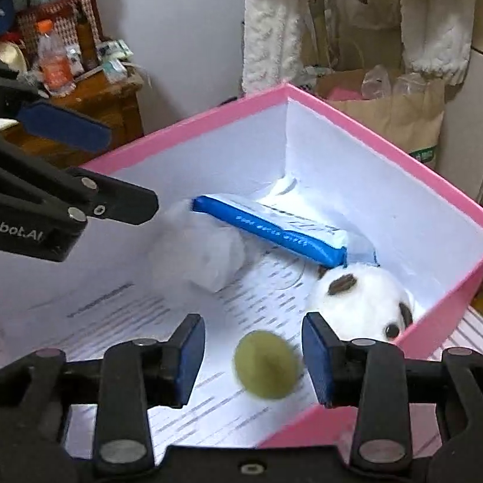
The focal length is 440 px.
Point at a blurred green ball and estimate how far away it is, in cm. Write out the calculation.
Location: (265, 365)
Endpoints: (236, 346), (296, 386)
Apparent size = sqrt((296 - 236)**2 + (386 - 346)**2) = 72 px
Real size ~ 4.5 cm
Depth = focal length * real size / apparent size = 440 * 4.5 / 72 = 27.5 cm
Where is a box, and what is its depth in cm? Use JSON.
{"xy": [372, 174], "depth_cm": 29.8}
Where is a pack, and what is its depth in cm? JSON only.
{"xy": [275, 230], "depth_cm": 28.8}
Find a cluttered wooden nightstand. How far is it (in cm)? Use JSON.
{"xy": [81, 94], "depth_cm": 88.3}
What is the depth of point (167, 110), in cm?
142.9
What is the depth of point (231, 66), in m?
1.431
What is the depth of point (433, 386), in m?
0.088
